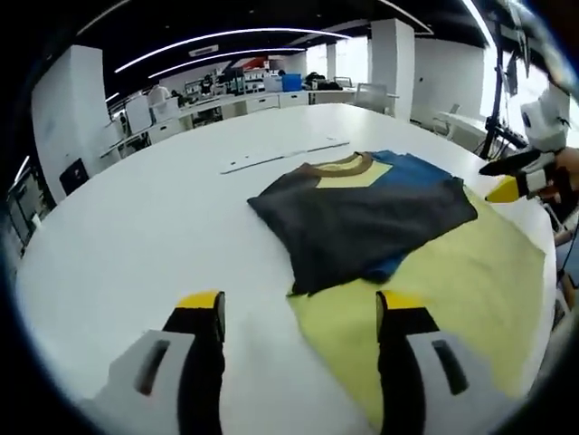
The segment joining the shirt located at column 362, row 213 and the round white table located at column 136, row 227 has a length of 349mm.
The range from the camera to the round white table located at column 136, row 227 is 236mm.
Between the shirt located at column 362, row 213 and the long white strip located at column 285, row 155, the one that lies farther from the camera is the long white strip.
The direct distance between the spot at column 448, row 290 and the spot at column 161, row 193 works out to 465mm.
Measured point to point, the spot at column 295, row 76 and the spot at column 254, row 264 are 2556mm apart.
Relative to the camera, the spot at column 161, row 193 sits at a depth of 306mm.
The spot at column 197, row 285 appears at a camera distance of 162mm.
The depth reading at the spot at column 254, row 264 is 182mm.
